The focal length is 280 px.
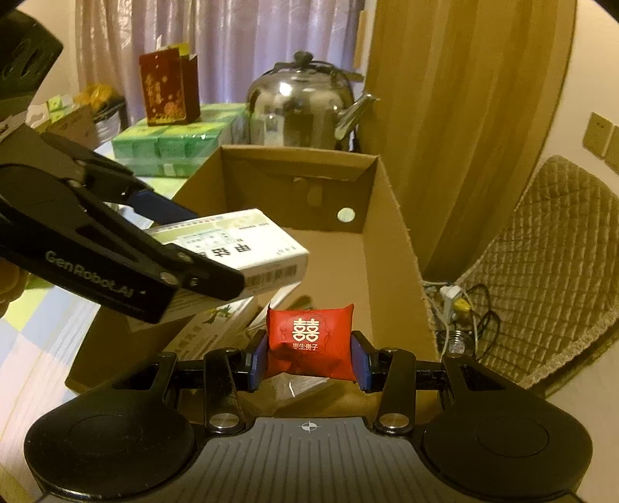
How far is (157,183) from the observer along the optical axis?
51.5 centimetres

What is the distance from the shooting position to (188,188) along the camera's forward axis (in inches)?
10.96

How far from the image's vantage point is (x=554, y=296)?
413 mm

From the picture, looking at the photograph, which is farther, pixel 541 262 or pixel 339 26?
pixel 339 26

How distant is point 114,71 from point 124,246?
6.584 feet

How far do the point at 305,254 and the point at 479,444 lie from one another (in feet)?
0.52

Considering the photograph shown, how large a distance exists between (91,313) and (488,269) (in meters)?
0.85

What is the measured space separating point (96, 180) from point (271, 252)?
12.0 centimetres

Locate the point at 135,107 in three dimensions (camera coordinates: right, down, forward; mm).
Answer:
(-1053, -976, 1338)

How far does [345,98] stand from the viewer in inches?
18.37

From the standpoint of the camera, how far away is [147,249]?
10.2 centimetres

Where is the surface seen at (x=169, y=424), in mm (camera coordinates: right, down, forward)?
(-30, 34, 51)

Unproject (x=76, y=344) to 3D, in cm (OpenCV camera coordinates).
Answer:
(-28.1, 9.2, 25.9)

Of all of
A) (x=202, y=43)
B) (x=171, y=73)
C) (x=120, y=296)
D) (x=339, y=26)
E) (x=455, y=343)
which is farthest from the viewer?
(x=202, y=43)

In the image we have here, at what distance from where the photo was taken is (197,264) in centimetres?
12.5

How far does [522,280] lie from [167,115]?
2.792ft

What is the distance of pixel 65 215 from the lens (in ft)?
0.24

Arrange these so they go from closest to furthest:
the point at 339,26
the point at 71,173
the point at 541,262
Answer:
the point at 71,173 → the point at 541,262 → the point at 339,26

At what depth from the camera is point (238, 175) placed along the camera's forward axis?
377mm

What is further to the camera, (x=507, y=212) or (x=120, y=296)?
(x=507, y=212)

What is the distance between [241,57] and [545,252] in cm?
153.1

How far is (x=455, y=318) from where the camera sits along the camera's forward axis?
68.9 centimetres

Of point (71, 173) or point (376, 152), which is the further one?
point (376, 152)
